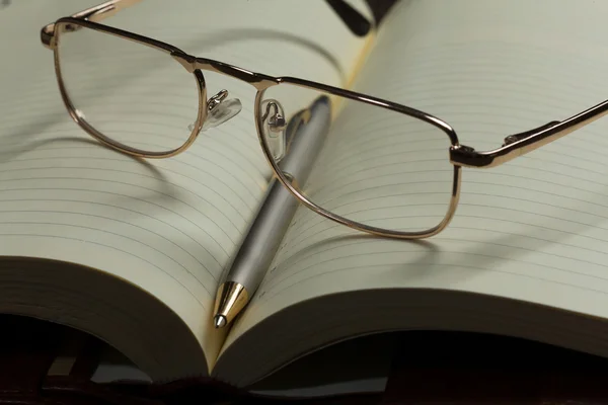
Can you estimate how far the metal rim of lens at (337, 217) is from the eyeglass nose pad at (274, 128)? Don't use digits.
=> four centimetres
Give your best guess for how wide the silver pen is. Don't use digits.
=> one centimetre
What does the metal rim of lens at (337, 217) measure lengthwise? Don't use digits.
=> five centimetres
